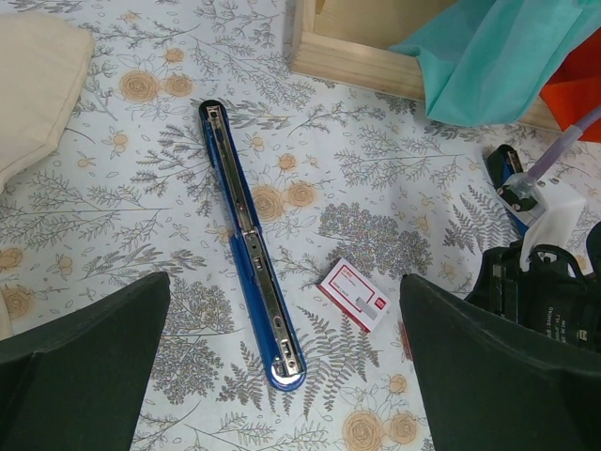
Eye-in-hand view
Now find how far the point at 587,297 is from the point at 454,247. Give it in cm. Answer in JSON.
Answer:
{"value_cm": 17.8}
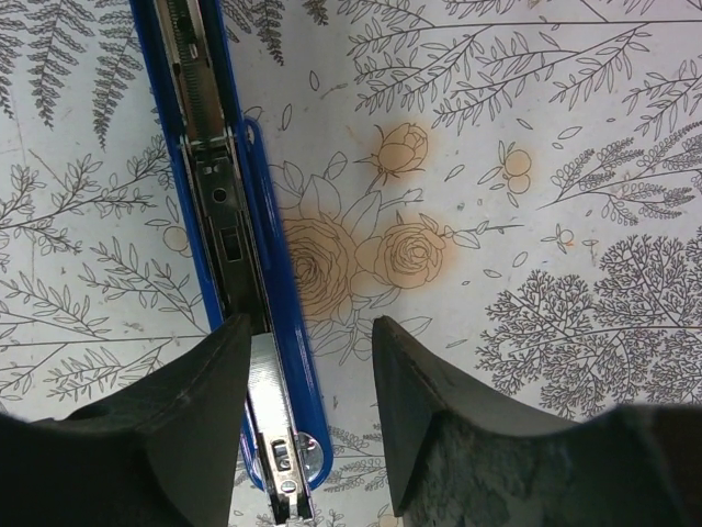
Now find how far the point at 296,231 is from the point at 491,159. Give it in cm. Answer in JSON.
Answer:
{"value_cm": 7.7}
